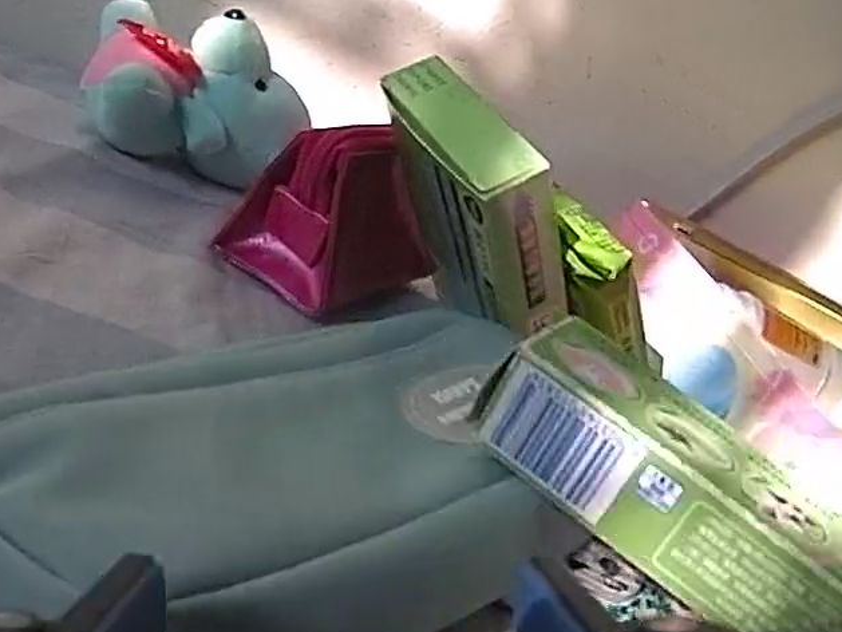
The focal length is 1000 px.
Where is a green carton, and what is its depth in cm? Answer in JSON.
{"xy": [482, 188], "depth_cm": 31.8}
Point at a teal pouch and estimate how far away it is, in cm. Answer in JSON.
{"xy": [311, 490], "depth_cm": 22.1}
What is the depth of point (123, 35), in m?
0.409
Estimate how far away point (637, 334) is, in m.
0.392
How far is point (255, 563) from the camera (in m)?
0.193
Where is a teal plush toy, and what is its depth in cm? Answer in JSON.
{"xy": [208, 103], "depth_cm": 41.5}
